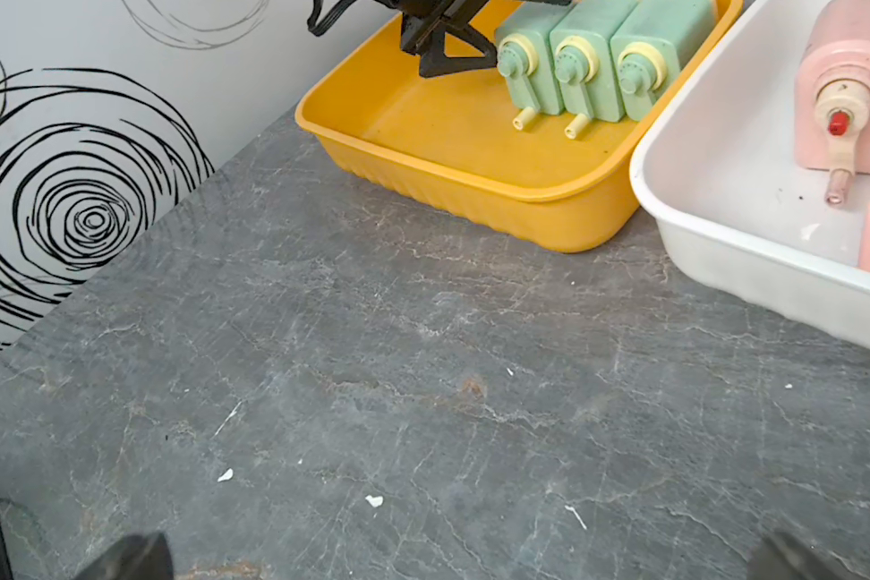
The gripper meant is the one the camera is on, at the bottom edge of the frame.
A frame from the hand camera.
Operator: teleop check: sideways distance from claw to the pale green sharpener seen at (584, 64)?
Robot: right: 9.3 cm
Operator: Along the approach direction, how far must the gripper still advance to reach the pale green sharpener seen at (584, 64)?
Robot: 39.3 cm
